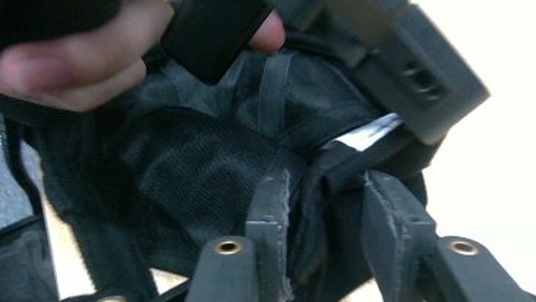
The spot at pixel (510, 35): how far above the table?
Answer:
0.0 cm
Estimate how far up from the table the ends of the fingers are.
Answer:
4.1 cm
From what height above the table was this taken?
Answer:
13.5 cm
